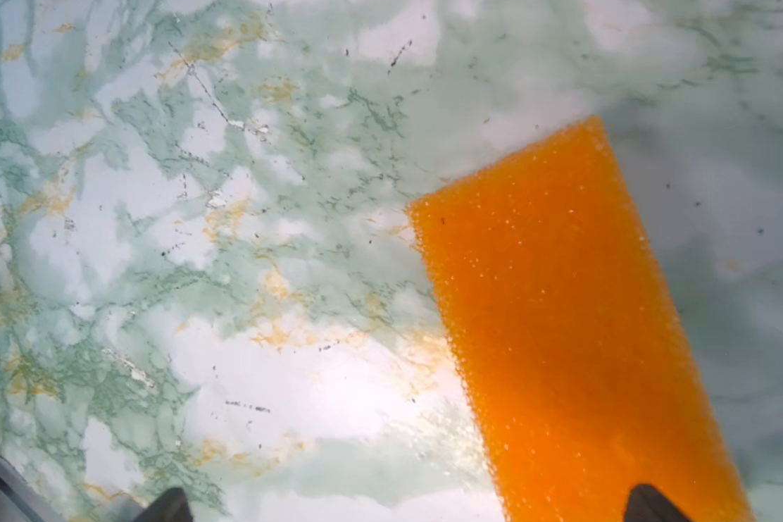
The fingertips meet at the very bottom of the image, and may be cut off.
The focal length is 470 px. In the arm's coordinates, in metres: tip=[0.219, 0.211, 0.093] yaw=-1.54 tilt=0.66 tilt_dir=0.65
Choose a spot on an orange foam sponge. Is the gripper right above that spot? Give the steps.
Orange foam sponge: pixel (573, 354)
Where the gripper would land: (483, 418)
Offset right in the picture ≈ 0.028 m
Offset up in the picture ≈ 0.021 m
Picture right, in the arm's axes = (cos(yaw), sin(yaw)) = (cos(-1.54), sin(-1.54)) = (0.031, -1.000)
Picture up, in the arm's axes = (-sin(yaw), cos(yaw)) = (1.000, 0.031)
Move = offset right × picture right + offset up × picture up = 0.028 × (0.031, -1.000) + 0.021 × (1.000, 0.031) = (0.022, -0.027) m
Goal = tip + move = (0.219, 0.211) + (0.022, -0.027) = (0.241, 0.184) m
Length of the move = √(0.022² + (-0.027)²) = 0.035 m
Lined up (within 0.02 m)? 0.035 ≥ 0.02, so no
